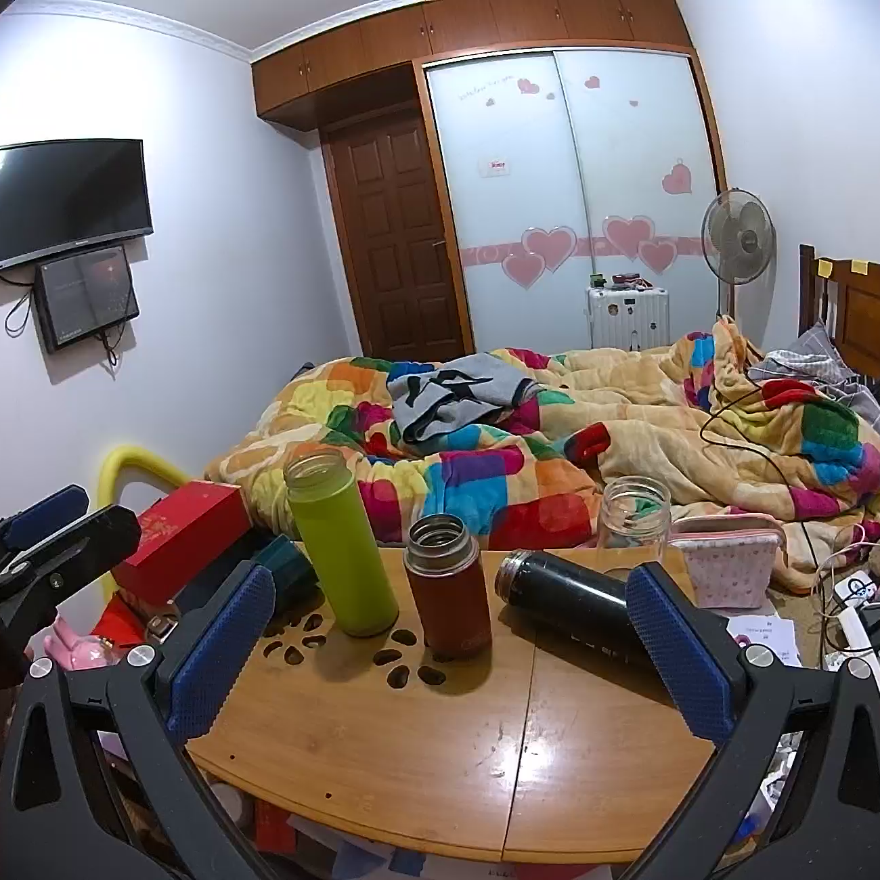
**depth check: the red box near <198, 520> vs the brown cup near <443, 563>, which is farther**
The red box is the more distant one.

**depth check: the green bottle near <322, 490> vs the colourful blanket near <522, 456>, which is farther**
The colourful blanket is the more distant one.

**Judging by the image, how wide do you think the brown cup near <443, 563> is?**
Just about 5.7 centimetres.

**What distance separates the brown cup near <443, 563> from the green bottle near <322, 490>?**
About 10.9 centimetres, straight-line.

